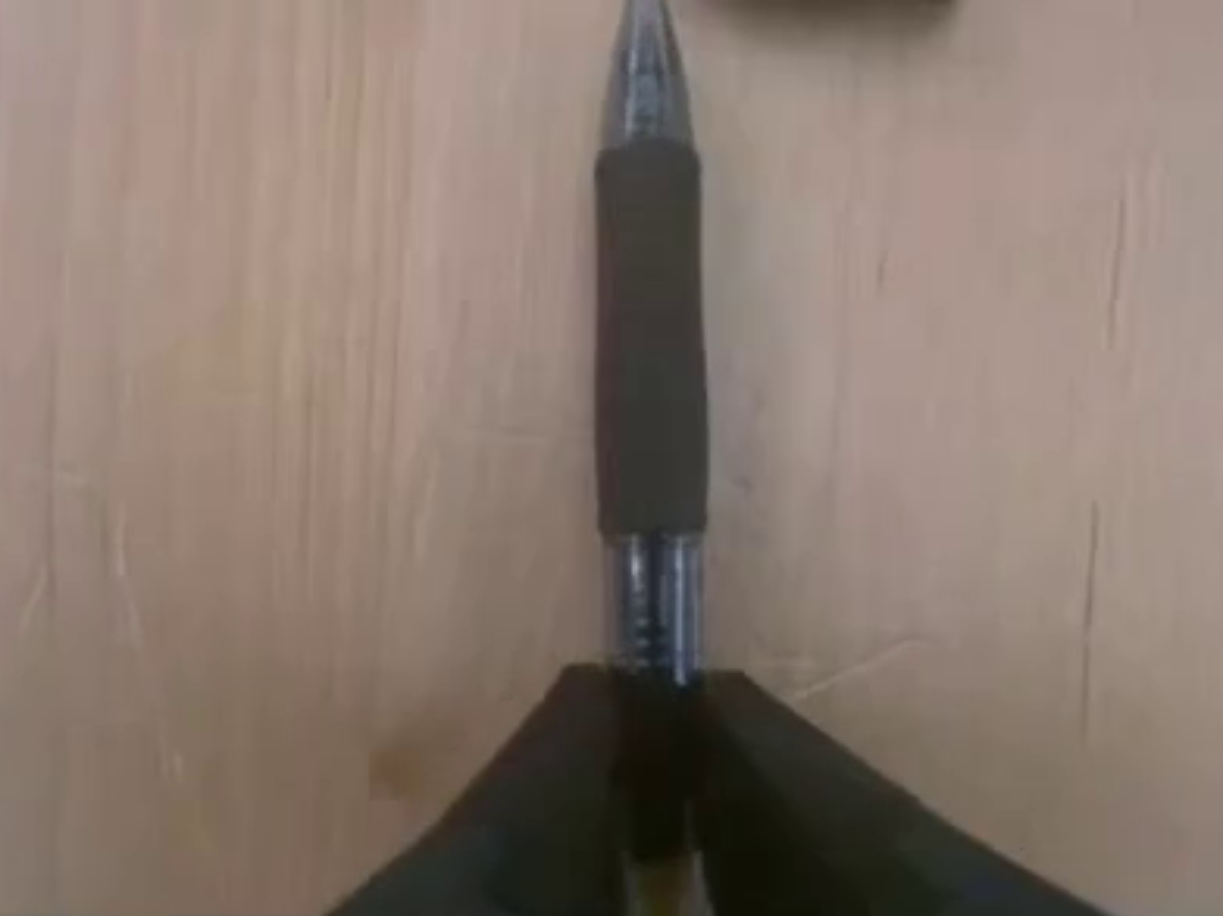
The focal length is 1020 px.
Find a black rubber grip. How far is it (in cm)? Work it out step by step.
Position in the image: (649, 173)
Endpoints: (650, 142), (650, 533)
Span in pixels = 533 - 142 = 391 px
True span ≈ 3.4 cm
Distance from the camera = focal length × true span / span in pixels = 1020 × 3.4 / 391 = 8.9 cm
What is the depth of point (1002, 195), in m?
0.092
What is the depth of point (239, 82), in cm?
9.2
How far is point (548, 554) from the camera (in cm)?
9.5
